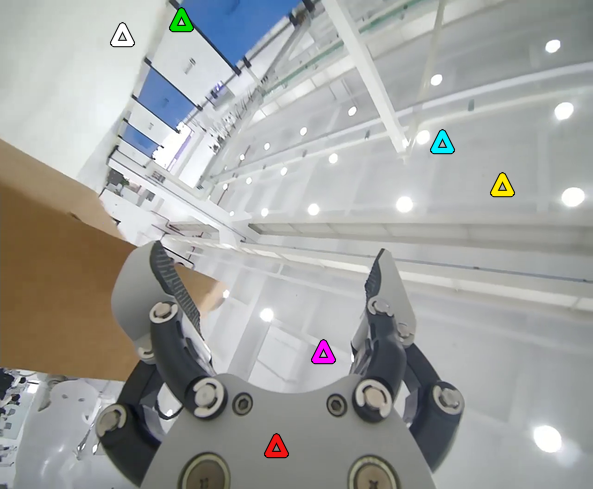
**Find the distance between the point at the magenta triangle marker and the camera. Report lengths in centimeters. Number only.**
579

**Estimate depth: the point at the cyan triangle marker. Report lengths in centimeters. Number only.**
385

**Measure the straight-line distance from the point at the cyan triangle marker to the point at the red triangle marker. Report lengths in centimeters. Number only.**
511

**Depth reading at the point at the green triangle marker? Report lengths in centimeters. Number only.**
253

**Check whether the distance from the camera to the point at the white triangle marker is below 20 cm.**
Nope

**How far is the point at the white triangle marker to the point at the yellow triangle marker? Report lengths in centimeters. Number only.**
470

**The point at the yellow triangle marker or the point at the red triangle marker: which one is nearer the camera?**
point at the red triangle marker

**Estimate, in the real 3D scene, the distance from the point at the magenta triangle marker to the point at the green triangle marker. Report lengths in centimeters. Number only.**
680

